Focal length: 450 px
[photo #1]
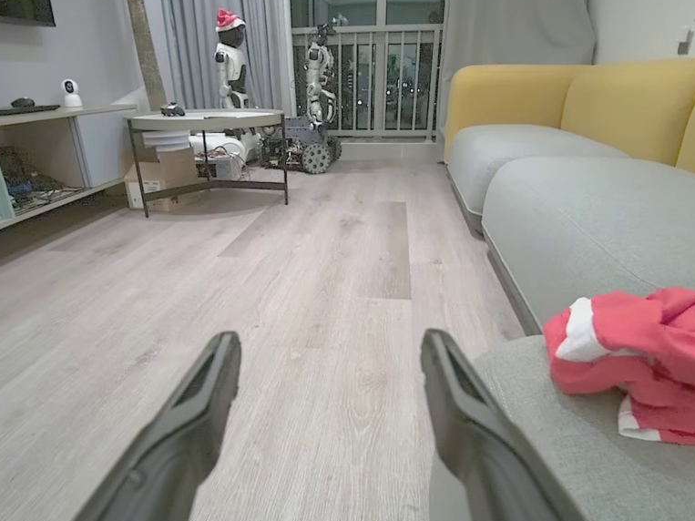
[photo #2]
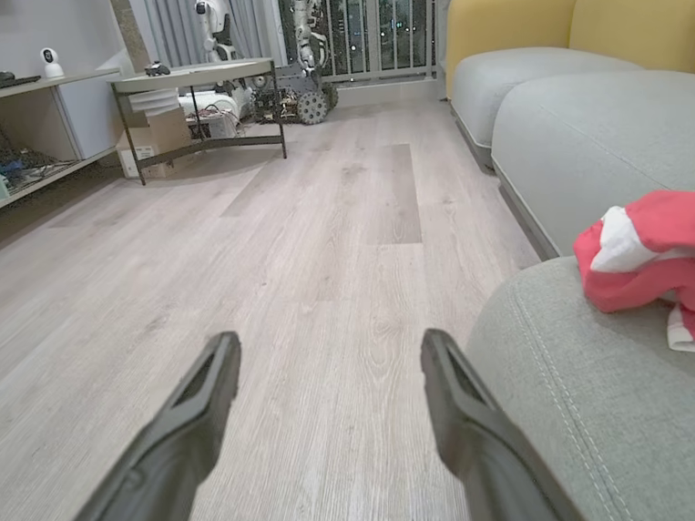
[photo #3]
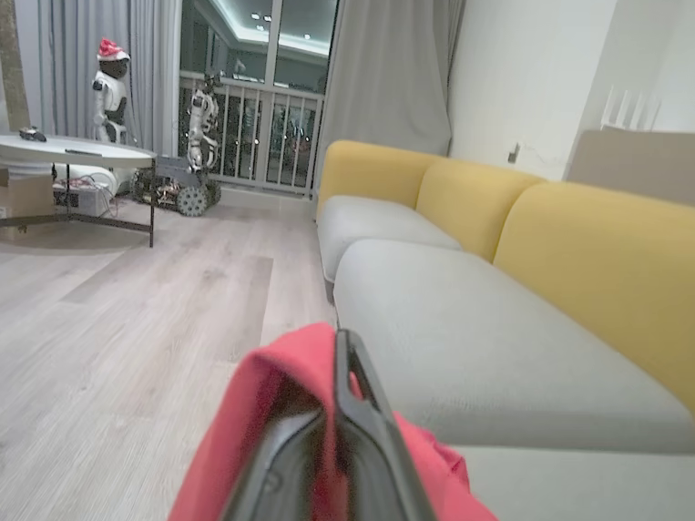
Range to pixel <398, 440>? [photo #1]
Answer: Around 0.84 m.
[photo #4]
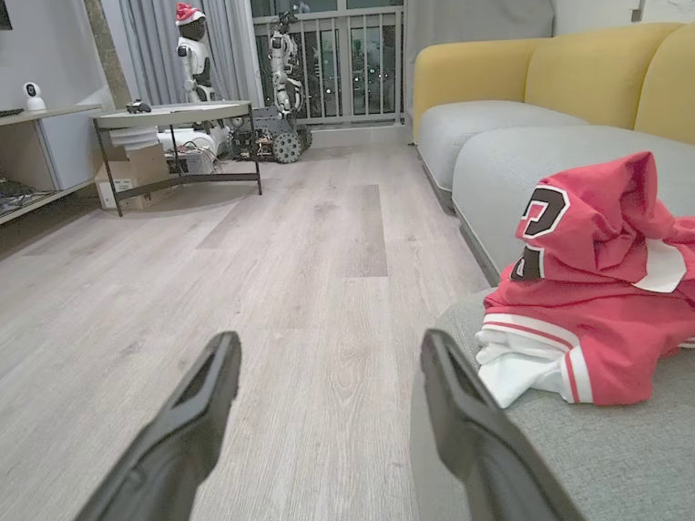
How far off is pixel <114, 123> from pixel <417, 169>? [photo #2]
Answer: Around 1.50 m.
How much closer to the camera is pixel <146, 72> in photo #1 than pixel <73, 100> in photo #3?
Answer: 0.50 m.
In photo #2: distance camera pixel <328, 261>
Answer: Around 1.28 m.
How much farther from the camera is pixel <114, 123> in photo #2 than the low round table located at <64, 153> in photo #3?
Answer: 0.32 m.
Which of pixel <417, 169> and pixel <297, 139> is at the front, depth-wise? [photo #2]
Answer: Pixel <417, 169>.
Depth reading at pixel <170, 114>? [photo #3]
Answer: Around 3.54 m.
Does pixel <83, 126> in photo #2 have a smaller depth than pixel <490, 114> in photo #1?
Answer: Yes.
